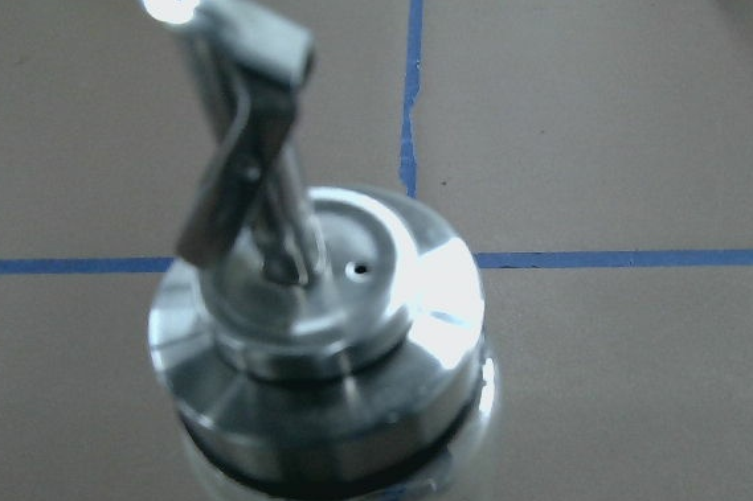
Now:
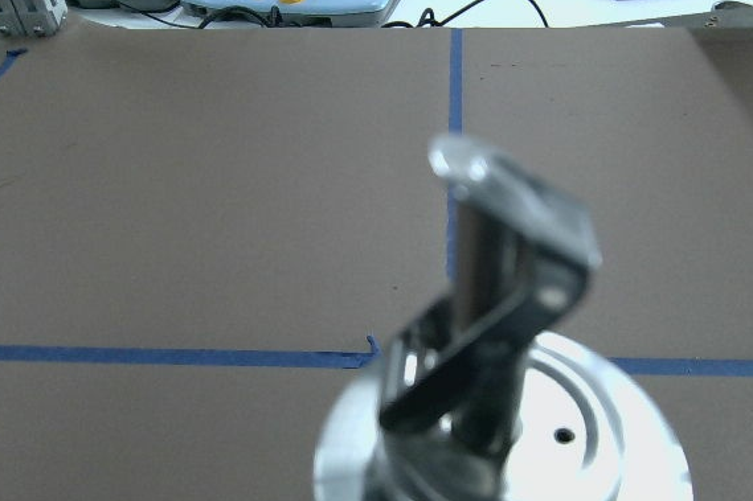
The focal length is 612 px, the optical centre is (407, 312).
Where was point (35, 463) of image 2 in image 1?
[1, 367]
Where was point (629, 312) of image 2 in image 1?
[577, 208]
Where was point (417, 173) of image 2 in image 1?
[376, 76]
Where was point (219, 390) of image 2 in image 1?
hidden
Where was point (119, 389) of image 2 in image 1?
[79, 297]
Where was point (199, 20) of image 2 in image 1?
out of view
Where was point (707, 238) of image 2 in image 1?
[662, 132]
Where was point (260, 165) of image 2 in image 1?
hidden
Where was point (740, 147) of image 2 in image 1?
[706, 37]
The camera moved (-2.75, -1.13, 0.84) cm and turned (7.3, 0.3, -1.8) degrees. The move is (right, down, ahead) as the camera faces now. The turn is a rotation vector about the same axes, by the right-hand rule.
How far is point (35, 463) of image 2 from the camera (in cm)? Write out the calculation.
Same point in image 1: (1, 367)
Lens distortion: small
Without the rotation = (1, 367) rotated by (-7.3, -0.3, 1.8) degrees = (-14, 434)
Shift in x = -14 - 35 = -49 px
Pixels from centre = -14 - 407 = -421 px
Depth = (focal length * move right - pixels from centre * move ahead) / shift = (612 * (-2.75) - (-421) * 0.84) / (-49) = (-1683 - (-353.64)) / (-49) = -1329.36 / (-49) = 27.1 cm
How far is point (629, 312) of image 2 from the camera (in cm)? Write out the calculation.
Same point in image 1: (577, 208)
Lens distortion: small
Without the rotation = (577, 208) rotated by (-7.3, -0.3, 1.8) degrees = (573, 292)
Shift in x = 573 - 629 = -56 px
Pixels from centre = 573 - 407 = 166 px
Depth = (focal length * move right - pixels from centre * move ahead) / shift = (612 * (-2.75) - 166 * 0.84) / (-56) = (-1683 - 139.44) / (-56) = -1822.44 / (-56) = 32.5 cm
